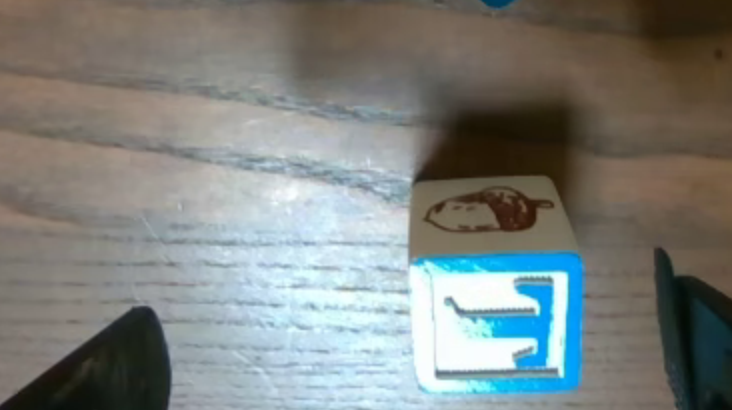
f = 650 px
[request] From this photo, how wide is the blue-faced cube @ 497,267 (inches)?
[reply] ~1.2 inches
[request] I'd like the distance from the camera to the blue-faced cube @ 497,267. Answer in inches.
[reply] ~4.4 inches
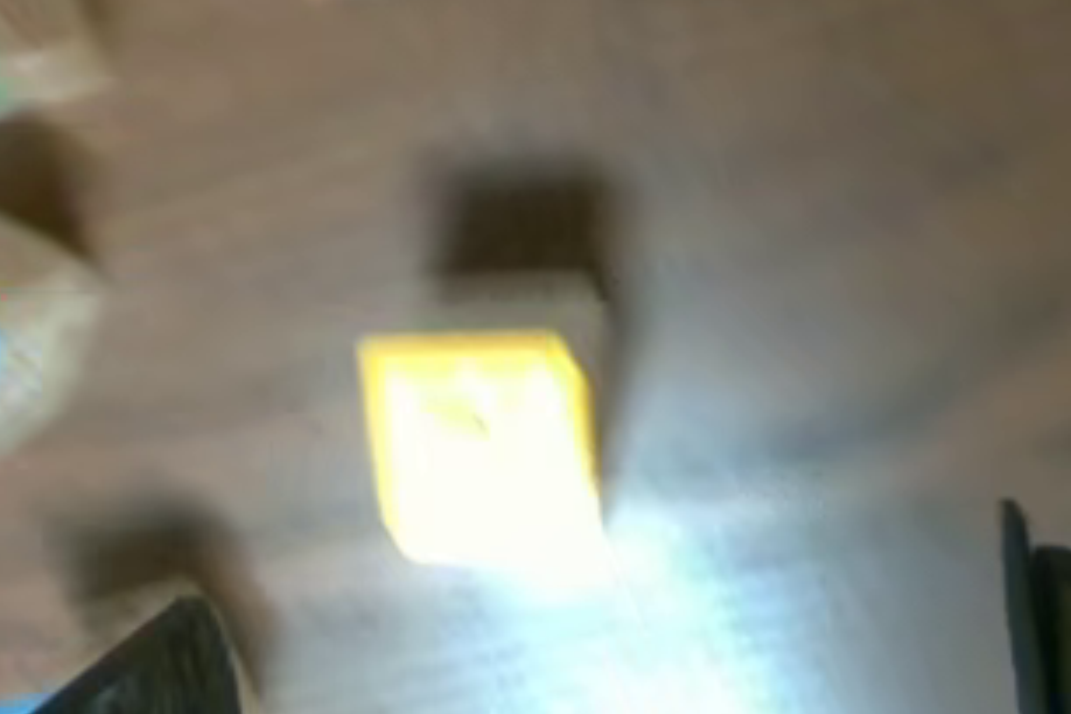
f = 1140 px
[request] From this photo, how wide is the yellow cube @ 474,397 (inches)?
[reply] ~1.2 inches
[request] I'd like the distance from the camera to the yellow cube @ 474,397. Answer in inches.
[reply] ~6.2 inches
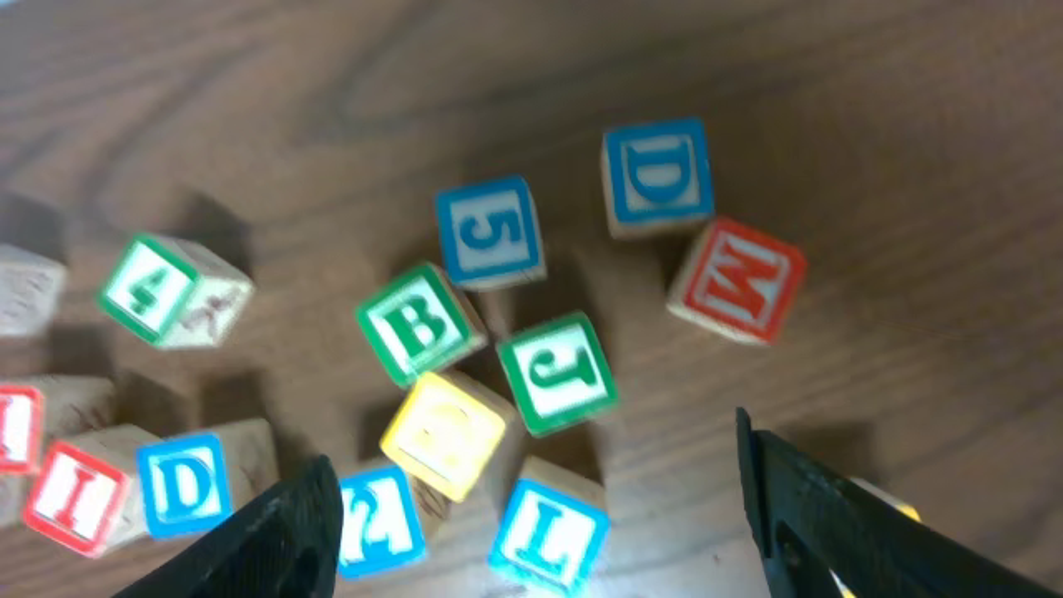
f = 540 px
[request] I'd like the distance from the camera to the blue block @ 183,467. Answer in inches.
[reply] ~7.0 inches
